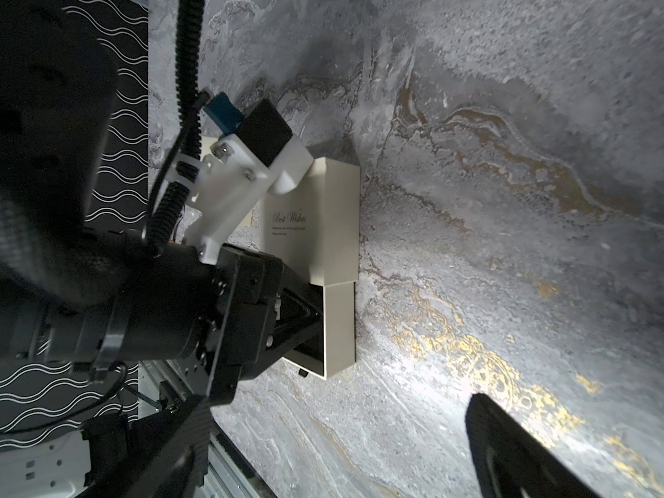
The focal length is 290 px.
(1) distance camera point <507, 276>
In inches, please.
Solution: 5.7 in
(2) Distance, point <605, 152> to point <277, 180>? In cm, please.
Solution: 17.1 cm
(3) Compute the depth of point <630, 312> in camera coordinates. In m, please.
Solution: 0.113 m
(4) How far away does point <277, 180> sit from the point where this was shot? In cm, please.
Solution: 19.8 cm
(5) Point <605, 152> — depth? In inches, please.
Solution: 4.6 in
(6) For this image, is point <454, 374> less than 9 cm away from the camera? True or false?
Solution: false
